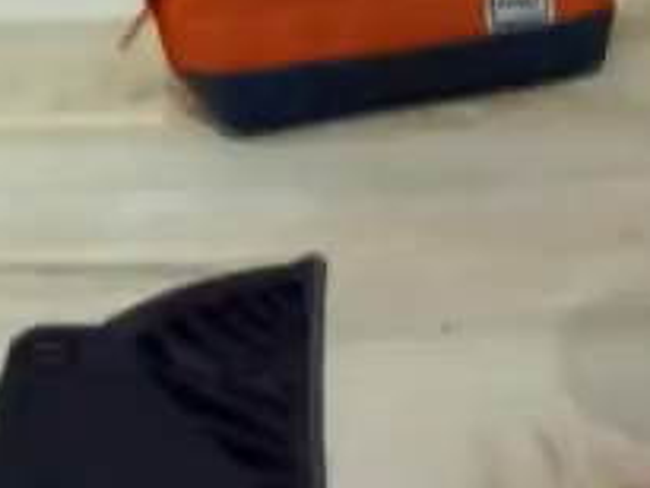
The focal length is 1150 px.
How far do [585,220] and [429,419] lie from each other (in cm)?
13.2

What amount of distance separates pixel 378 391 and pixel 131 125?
0.666 ft

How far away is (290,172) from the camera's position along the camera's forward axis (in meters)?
0.56

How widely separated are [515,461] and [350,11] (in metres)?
0.23

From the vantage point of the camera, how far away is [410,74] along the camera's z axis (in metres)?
0.57

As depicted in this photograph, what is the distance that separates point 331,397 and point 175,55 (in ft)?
0.63

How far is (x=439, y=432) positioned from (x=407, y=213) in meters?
0.12

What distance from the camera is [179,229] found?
53.1 centimetres

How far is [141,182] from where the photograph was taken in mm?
554

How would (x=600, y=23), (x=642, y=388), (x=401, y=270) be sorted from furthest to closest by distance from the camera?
(x=600, y=23), (x=401, y=270), (x=642, y=388)

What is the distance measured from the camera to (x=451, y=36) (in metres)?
0.56

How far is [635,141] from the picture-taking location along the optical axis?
564 millimetres

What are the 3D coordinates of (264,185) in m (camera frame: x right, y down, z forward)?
(-0.029, -0.028, 0.550)

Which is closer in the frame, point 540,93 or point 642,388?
point 642,388

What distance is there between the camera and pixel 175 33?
549mm

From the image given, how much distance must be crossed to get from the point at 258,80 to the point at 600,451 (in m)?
0.24

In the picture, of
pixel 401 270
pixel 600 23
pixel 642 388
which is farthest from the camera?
pixel 600 23

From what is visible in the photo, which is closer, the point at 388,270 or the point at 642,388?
the point at 642,388

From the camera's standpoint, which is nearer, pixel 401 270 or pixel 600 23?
pixel 401 270

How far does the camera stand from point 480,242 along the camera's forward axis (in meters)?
0.52

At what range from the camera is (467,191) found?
54.3cm

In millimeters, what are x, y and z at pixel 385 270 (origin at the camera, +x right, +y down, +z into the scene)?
(27, 12, 511)

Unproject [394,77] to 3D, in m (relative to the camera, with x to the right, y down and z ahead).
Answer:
(0.035, -0.083, 0.570)
